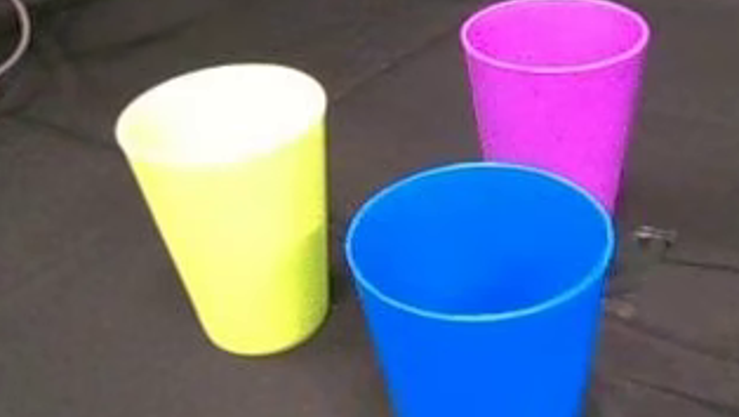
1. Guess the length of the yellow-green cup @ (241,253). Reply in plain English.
Estimated 3.7 inches.
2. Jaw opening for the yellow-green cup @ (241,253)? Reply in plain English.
About 2.1 inches across.
